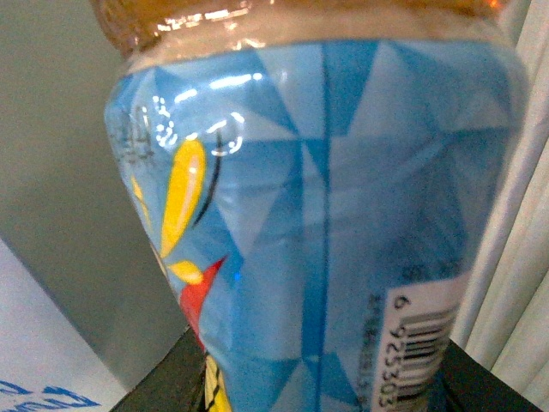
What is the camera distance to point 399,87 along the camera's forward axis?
0.055 metres

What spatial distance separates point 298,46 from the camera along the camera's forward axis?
2.18 inches

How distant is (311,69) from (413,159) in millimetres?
23

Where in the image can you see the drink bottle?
(317,215)

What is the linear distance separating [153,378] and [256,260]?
30 mm

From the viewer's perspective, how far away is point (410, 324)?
6.5 centimetres

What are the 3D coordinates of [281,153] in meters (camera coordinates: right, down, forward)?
(0.001, -0.009, 0.056)

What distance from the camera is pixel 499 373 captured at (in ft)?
1.233

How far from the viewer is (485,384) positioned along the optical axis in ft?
0.207

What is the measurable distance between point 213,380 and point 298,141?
49mm

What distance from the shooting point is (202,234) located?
0.202ft

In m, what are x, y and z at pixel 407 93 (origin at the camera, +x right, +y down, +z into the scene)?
(0.022, -0.019, 0.056)

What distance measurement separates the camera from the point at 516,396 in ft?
0.200

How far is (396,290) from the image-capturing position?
0.063 metres

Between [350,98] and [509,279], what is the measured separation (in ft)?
1.171

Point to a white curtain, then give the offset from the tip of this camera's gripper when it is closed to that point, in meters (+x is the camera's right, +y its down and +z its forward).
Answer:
[515,258], offset (0.216, 0.023, 0.215)
